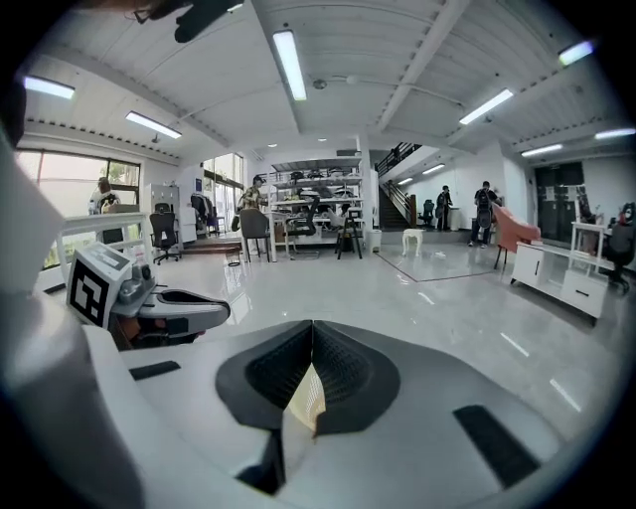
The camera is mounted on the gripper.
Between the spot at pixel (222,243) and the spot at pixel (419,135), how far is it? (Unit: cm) 574.7cm
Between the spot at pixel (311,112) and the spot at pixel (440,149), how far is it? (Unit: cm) 367.4cm
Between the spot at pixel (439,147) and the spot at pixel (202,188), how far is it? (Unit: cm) 765.6cm
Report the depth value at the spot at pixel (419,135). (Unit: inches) 111.3in
